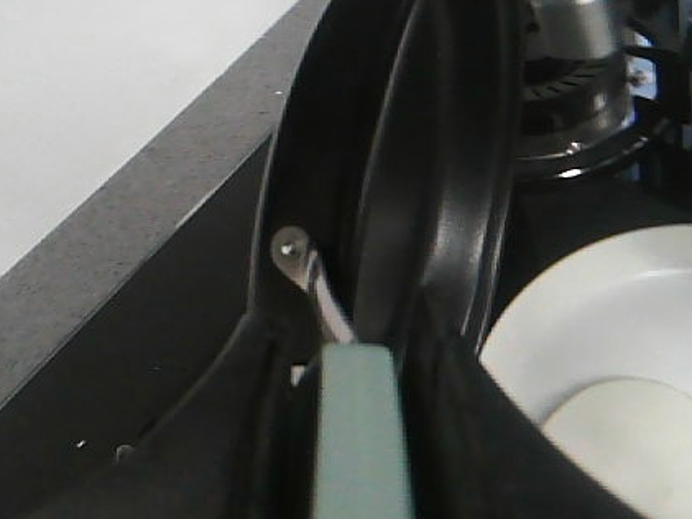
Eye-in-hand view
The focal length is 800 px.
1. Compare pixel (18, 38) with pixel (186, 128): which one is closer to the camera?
pixel (18, 38)
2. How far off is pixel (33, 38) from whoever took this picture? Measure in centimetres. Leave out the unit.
51.8
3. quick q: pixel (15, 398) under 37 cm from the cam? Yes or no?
No
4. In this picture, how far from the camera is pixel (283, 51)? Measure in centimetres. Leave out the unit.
68.8
